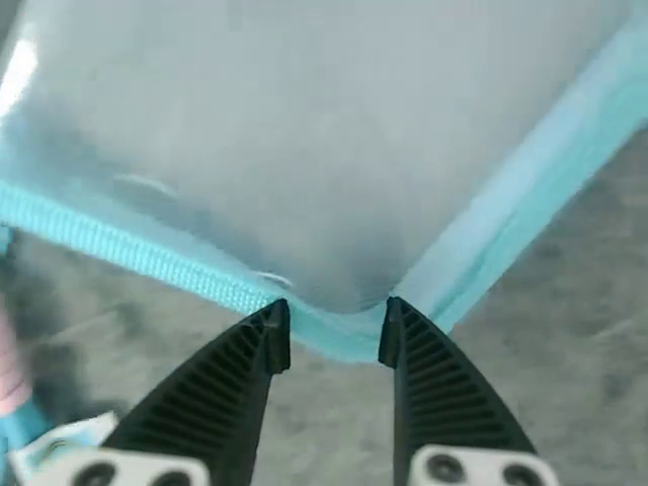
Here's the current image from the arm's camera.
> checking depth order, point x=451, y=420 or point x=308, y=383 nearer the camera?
Point x=451, y=420.
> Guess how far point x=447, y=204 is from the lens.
12.9 centimeters.
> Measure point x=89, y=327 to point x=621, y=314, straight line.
16.0 centimeters.
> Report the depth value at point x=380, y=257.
13.2 centimeters.
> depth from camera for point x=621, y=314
14.1 centimeters.
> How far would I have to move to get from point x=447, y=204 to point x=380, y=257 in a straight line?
2.4 centimeters.
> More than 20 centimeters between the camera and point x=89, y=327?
Nope.
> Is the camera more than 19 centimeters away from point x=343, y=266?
Nope.
